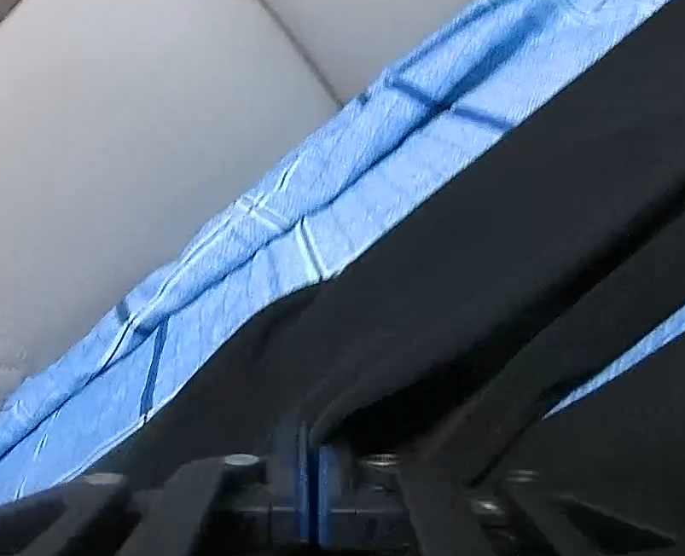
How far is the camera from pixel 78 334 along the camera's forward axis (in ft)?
1.393

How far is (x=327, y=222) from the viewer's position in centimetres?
32.5

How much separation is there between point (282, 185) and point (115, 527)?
30.3 cm

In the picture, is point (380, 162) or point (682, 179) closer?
point (682, 179)

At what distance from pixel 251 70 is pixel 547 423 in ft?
1.056

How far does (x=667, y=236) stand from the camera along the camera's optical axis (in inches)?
5.71

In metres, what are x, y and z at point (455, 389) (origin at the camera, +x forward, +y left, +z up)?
(0.155, -0.028, -0.027)

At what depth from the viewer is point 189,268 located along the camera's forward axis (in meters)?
0.366

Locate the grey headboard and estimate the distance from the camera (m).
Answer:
[16,73], 0.387 m

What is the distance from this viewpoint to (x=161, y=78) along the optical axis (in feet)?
1.283

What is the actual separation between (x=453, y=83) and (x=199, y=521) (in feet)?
1.039

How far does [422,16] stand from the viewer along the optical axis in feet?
1.239

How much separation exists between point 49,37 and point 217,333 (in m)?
0.252

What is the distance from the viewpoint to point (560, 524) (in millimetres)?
74

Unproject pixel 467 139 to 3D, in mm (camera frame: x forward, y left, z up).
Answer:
(295, -59, 65)

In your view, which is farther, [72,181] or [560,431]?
[72,181]

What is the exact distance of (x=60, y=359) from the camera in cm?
40.7

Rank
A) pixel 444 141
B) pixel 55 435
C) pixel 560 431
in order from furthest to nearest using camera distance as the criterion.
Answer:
pixel 55 435
pixel 444 141
pixel 560 431
